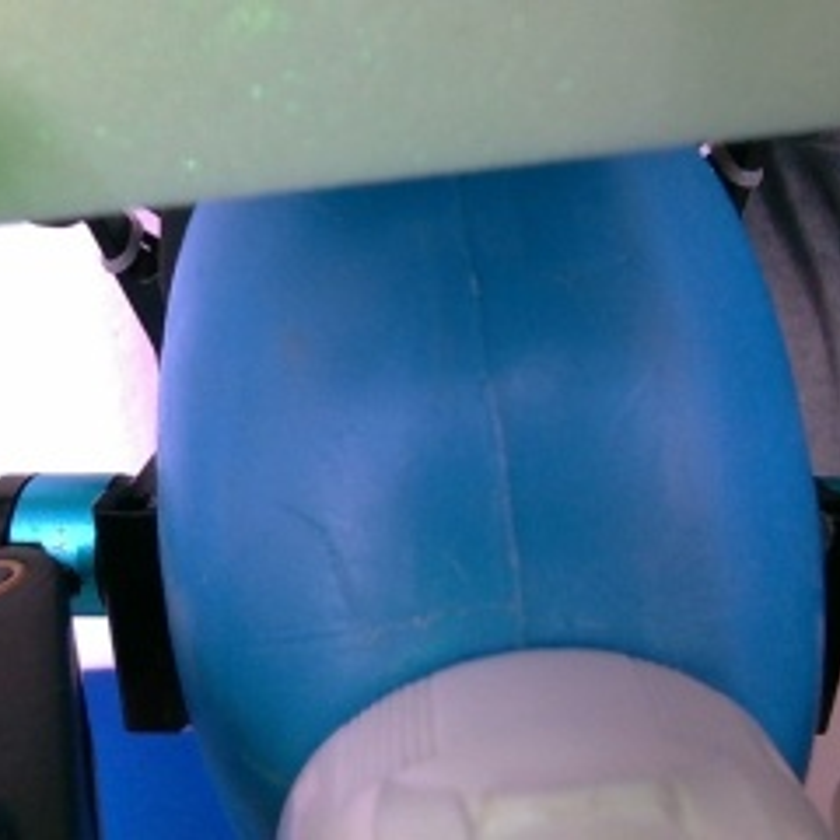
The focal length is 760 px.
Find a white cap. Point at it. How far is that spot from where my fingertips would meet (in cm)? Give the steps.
Where the fingertips would meet: at (450, 470), depth ≈ 11.4 cm
White cap: at (558, 743), depth ≈ 5.1 cm
Ahead = object depth − fingertip depth = 5.1 − 11.4 = -6.3 cm
Right of the fingertips ≈ 0.2 cm
Down from the fingertips ≈ 1.4 cm
Straight-line distance = √(ahead² + right² + down²) = √((-6.3)² + 0.2² + 1.4²) = 6.5 cm
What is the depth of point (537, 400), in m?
0.063
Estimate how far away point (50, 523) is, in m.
0.084
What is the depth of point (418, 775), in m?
0.051
